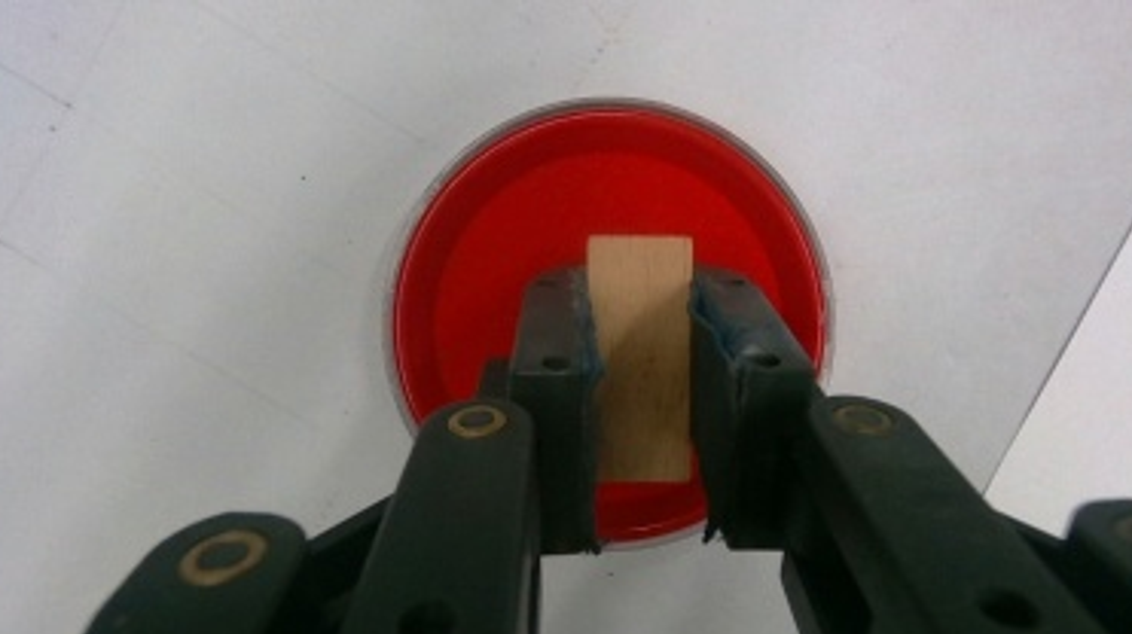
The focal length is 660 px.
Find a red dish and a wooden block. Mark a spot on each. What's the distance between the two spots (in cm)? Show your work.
Red dish: pixel (611, 166), depth ≈ 11.7 cm
Wooden block: pixel (639, 266), depth ≈ 10.0 cm
Gap across the image ≈ 2.1 cm
Depth gap = 11.7 - 10.0 = 1.7 cm
Distance = √(gap across the image² + depth gap²) = √(2.1² + 1.7²) = 2.7 cm
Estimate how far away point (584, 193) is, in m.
0.117
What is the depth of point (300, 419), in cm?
13.4
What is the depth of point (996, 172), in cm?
12.8
